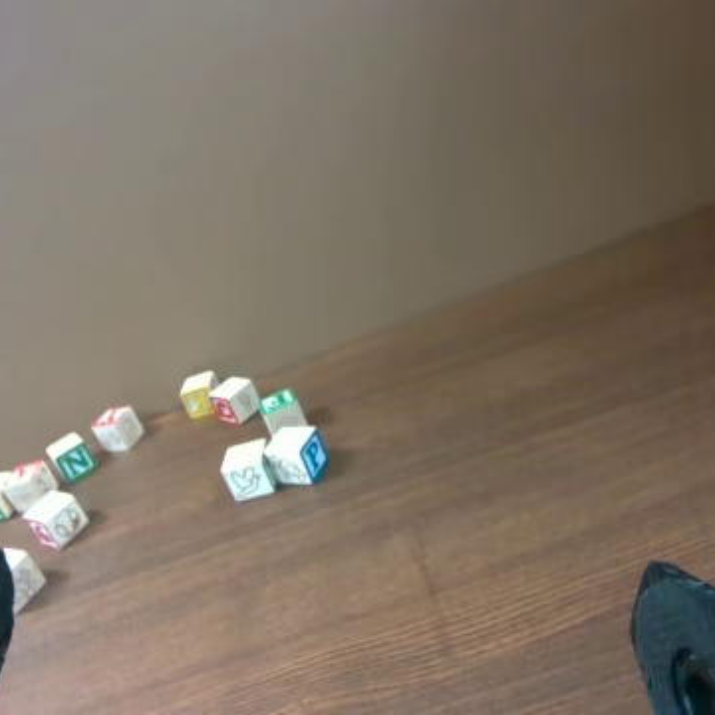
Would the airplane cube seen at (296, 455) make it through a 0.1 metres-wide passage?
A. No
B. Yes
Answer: B.
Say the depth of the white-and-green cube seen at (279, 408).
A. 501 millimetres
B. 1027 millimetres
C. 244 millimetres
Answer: A.
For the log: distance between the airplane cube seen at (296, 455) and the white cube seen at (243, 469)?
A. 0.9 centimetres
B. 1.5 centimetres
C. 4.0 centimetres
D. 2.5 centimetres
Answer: C.
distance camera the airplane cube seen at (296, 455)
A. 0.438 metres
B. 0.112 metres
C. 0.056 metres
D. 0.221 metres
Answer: A.
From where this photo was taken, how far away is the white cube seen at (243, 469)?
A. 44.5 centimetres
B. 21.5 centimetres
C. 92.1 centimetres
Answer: A.
